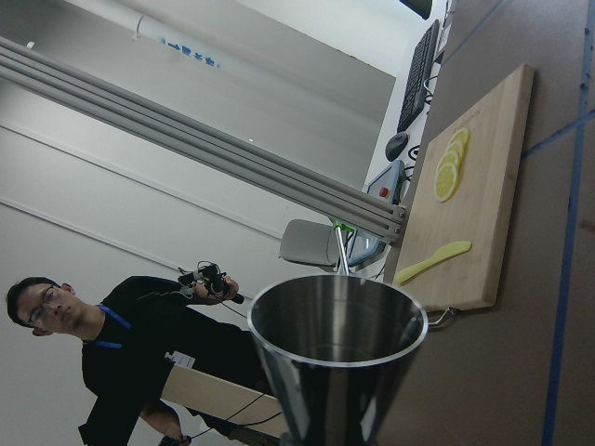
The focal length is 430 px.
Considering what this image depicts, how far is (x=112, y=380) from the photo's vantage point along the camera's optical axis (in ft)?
3.804

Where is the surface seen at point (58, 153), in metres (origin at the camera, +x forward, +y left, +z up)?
(2.589, 1.437, 0.430)

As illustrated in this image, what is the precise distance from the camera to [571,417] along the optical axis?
1.037ft

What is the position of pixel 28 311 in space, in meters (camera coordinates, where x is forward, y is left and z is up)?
(1.600, 1.000, -0.321)

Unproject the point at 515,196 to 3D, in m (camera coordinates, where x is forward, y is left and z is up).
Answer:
(0.491, -0.247, 0.033)

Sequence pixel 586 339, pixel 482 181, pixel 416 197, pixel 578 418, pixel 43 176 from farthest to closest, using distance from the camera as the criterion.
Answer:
pixel 43 176, pixel 416 197, pixel 482 181, pixel 586 339, pixel 578 418

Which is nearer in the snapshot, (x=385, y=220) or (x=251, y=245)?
(x=385, y=220)

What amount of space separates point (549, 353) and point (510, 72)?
0.430 meters

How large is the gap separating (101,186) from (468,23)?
2302mm

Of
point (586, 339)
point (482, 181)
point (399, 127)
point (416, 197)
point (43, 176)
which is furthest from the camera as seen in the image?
point (43, 176)

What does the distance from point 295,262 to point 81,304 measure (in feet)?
3.084

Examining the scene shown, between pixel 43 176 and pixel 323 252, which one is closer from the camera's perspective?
pixel 323 252

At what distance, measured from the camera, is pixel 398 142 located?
1.323m

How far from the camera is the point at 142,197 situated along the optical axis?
2.638 meters

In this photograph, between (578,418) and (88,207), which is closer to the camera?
(578,418)

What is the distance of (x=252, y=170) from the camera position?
739 mm

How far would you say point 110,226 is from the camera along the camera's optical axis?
2.548m

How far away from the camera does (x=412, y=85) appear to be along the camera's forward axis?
1432 millimetres

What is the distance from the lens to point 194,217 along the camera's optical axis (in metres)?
2.680

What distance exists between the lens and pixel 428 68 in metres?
1.358

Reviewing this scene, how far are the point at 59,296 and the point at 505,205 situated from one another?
165.6cm

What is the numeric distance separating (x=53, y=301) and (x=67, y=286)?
96mm

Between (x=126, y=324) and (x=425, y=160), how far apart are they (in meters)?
1.340
